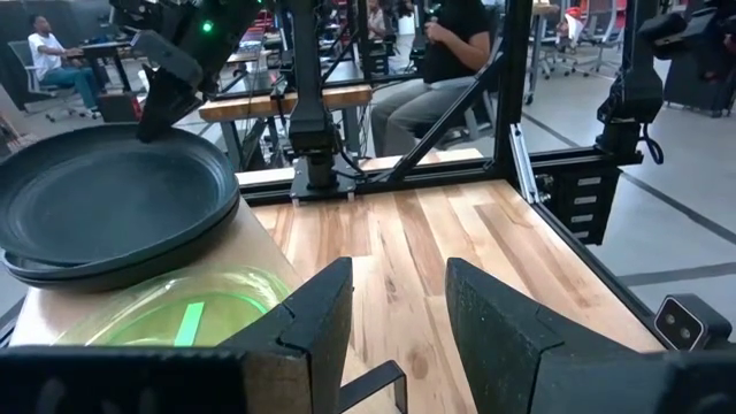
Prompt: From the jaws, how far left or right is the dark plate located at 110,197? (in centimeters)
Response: Left by 26.5 centimeters

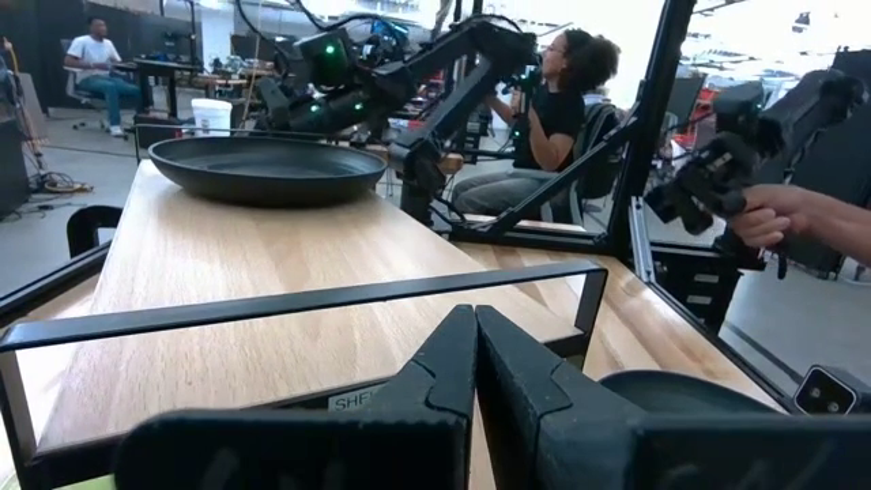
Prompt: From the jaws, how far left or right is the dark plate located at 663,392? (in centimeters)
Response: Right by 19.2 centimeters

